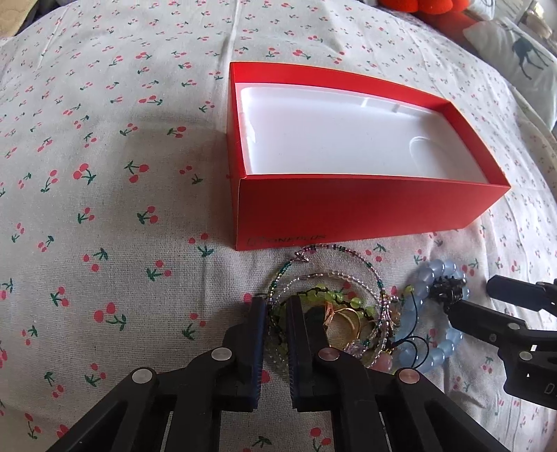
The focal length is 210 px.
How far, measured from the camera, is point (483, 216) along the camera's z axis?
0.17m

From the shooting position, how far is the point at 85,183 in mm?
120

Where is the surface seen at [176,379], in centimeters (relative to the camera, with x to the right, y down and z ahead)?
(-3.1, 4.5, 6.5)

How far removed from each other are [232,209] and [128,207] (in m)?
0.06

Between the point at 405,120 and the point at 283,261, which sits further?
the point at 405,120

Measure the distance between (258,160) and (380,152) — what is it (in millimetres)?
75

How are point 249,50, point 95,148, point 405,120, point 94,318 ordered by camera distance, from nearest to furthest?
1. point 94,318
2. point 95,148
3. point 405,120
4. point 249,50

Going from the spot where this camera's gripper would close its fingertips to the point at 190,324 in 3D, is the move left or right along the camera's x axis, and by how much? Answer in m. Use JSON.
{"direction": "left", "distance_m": 0.040}

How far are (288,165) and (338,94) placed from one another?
7.6 cm

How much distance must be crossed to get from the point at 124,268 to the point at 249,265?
0.211 feet

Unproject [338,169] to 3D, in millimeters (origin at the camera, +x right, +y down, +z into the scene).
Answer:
(30, -32, 120)

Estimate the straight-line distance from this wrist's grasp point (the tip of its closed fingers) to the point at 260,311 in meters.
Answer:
0.03

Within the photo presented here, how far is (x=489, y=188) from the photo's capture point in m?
0.12

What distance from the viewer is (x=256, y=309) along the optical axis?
0.10 m

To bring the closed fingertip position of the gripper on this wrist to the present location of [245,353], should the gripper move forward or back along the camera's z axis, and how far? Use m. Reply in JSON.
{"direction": "back", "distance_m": 0.054}

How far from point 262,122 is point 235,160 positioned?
1.44 inches

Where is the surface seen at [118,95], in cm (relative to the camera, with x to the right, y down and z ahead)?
(-13.0, -11.3, 15.5)

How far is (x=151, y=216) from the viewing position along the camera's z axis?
122mm

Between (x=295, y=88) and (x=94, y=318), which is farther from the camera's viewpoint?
(x=295, y=88)

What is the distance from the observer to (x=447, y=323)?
0.433 feet

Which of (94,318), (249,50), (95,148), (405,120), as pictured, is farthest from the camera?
(249,50)

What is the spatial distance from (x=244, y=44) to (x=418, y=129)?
0.19m

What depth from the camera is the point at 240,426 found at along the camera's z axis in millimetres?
90

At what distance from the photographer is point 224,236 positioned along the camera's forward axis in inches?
5.07

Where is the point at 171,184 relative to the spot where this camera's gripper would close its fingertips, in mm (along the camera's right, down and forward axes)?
(-60, -63, 3)

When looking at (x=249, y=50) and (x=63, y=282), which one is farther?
(x=249, y=50)

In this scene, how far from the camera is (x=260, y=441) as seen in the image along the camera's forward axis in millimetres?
88
